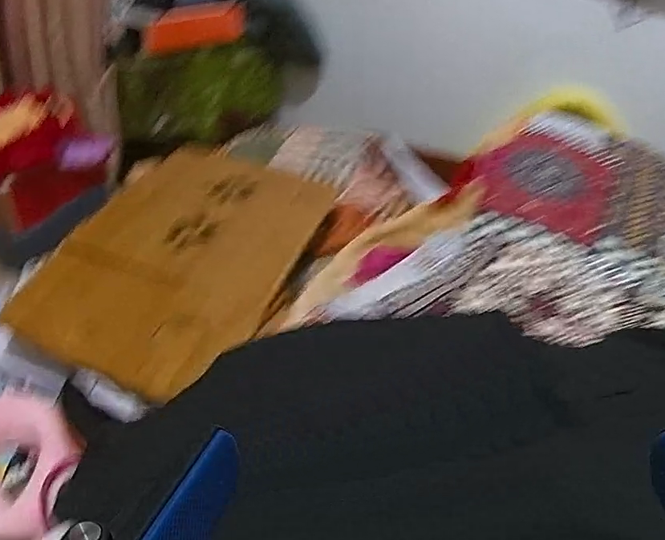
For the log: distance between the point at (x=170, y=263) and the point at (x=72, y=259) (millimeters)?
149

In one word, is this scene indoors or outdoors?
Indoors

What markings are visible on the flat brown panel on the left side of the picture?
Two dark, blotchy printed marks

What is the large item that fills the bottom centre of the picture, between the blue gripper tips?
A piece of black fabric

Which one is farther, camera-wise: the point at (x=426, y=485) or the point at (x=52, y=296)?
point at (x=52, y=296)

